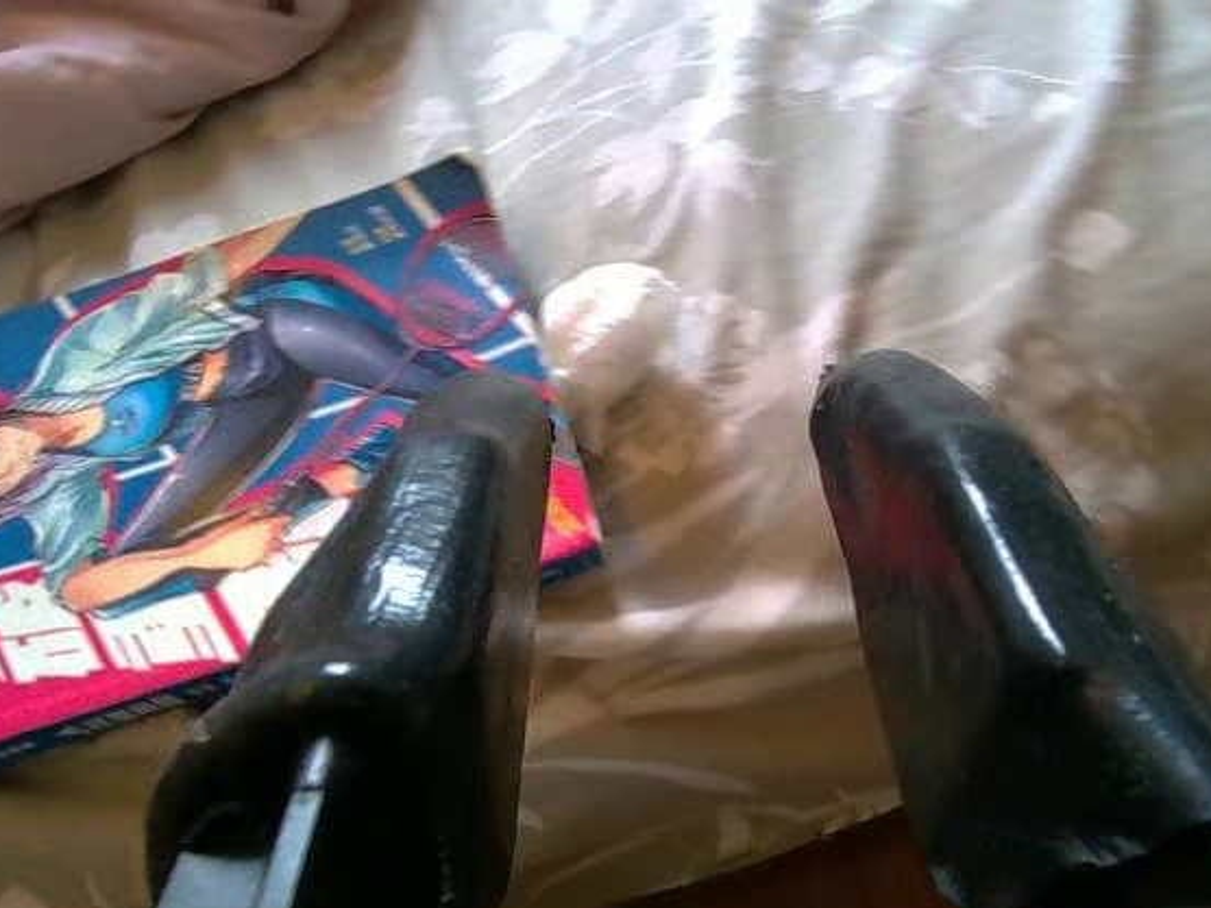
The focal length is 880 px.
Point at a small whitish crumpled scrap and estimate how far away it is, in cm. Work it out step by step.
Position in the image: (606, 308)
Edge pixels: (559, 394), (641, 266)
Size in pixels = √((641 − 559)² + (394 − 266)²) = 152 px
Real size ≈ 4.7 cm
Depth = focal length × real size ÷ size in pixels = 880 × 4.7 ÷ 152 = 27.2 cm
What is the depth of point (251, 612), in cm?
23.0
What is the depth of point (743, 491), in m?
0.25
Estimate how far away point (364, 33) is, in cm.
35.6
